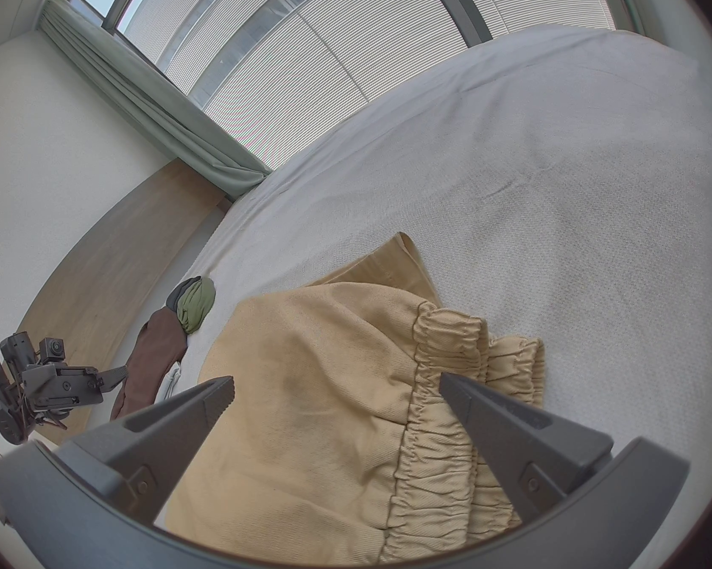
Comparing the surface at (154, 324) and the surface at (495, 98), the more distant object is the surface at (154, 324).
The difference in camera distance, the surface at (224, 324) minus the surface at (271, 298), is 4 inches.
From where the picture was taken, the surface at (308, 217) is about 12 inches away.
